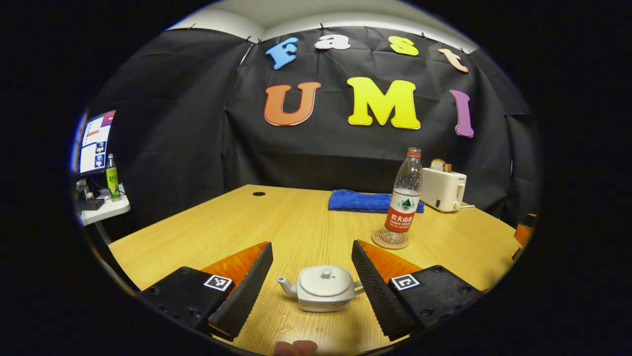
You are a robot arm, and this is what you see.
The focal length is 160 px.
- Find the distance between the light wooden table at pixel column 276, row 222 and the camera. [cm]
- 37.9 cm
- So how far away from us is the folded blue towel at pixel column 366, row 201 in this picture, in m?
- 0.498 m
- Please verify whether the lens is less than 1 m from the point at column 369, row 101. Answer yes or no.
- Yes
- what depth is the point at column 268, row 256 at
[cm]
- 12.1 cm
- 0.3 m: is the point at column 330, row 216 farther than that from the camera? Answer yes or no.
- Yes
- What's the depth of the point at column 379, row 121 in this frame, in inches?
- 24.6 in
